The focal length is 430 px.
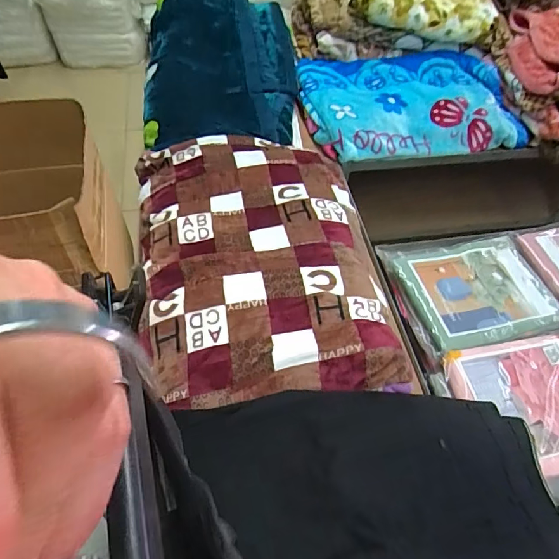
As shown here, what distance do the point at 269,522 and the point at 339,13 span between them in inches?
59.40

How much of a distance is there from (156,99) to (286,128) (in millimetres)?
406

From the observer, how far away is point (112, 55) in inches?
96.33

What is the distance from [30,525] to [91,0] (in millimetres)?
2744

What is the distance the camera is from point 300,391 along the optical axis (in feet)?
2.402

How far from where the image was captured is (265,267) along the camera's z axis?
2.837ft

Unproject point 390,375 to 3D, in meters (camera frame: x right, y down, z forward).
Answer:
(0.192, 0.165, 0.734)

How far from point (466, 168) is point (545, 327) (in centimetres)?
80.2

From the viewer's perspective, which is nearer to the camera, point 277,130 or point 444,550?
point 444,550

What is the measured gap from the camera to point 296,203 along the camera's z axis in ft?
3.274

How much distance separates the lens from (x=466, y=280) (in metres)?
1.001

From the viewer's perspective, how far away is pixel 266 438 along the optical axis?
67.5cm

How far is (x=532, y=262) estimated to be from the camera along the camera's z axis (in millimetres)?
1063

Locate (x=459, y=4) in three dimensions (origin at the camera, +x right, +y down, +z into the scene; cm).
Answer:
(60.4, -92.5, 143.3)

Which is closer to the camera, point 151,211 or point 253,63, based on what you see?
point 151,211

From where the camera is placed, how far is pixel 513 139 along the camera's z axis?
137.0 cm

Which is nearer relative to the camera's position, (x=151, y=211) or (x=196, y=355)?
(x=196, y=355)

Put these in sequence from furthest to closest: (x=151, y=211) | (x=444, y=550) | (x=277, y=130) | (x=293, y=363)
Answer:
(x=277, y=130) → (x=151, y=211) → (x=293, y=363) → (x=444, y=550)

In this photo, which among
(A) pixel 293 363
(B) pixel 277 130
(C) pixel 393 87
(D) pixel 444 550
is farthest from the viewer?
(C) pixel 393 87

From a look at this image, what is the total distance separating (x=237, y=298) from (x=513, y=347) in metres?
0.581

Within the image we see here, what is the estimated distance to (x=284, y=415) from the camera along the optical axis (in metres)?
0.693

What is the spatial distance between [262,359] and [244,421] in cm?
10.8

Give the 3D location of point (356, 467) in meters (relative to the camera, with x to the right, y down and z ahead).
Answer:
(0.117, 0.287, 0.650)
